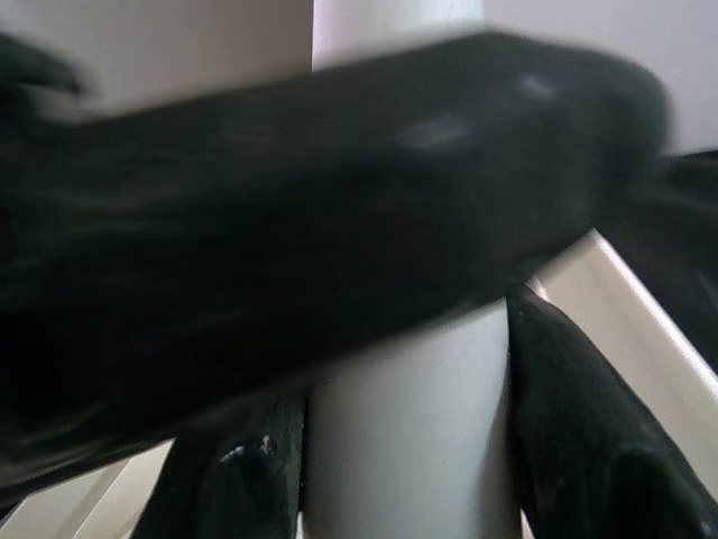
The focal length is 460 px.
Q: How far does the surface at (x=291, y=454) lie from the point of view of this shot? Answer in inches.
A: It's about 2.5 inches away.
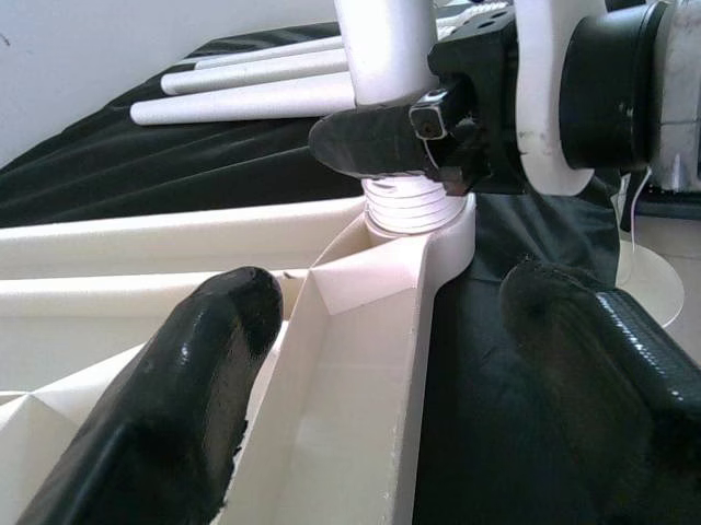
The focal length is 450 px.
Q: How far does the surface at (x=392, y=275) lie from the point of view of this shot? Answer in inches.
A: It's about 8.9 inches away.
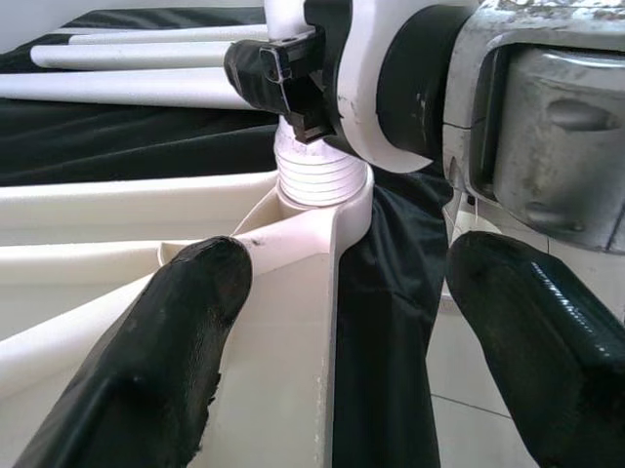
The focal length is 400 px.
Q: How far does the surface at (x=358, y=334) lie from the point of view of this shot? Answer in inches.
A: It's about 9.0 inches away.
